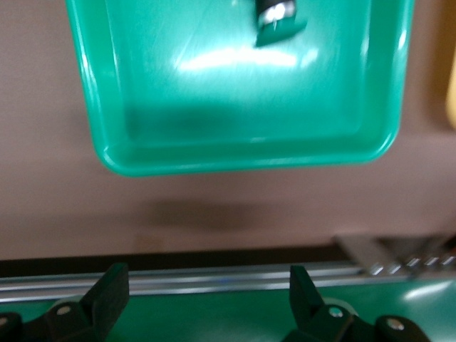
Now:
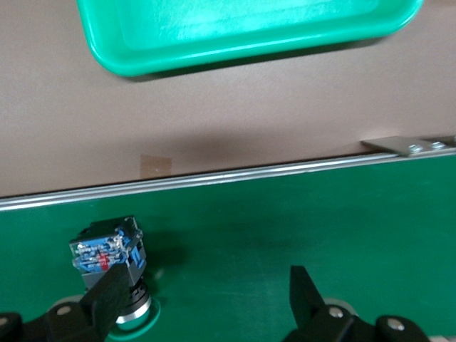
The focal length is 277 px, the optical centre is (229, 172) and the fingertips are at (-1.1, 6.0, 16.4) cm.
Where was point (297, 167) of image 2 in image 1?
[278, 275]
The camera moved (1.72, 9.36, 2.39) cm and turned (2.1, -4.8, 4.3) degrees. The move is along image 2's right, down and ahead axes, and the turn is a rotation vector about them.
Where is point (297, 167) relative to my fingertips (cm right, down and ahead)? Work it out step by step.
Match in image 1: (278, 275)
Lens distortion: small
With the camera's turn undone = (278, 275) rotated by (-2.1, 4.8, -4.3) degrees = (312, 284)
Parallax in y = 284 − 167 = 117 px
Pixels from centre = 284 − 172 = 112 px
Depth = (focal length × move down − pixels from centre × move ahead) ÷ parallax = (277 × 9.36 − 112 × 2.39) ÷ 117 = (2592.72 − 267.68) ÷ 117 = 2325.04 ÷ 117 = 19.9 cm
Right of the camera = (x − centre x) × depth ÷ focal length = (297 − 229) × 19.9 ÷ 277 = 4.9 cm
Down from the camera = (y − centre y) × depth ÷ focal length = (167 − 172) × 19.9 ÷ 277 = -0.4 cm
From the fingertips = (right, down, depth) − fingertips = (4.9, -0.4, 19.9) − (-1.1, 6.0, 16.4) = (6.0, -6.4, 3.5) cm
If I closed now, would that point be between the fingertips? no
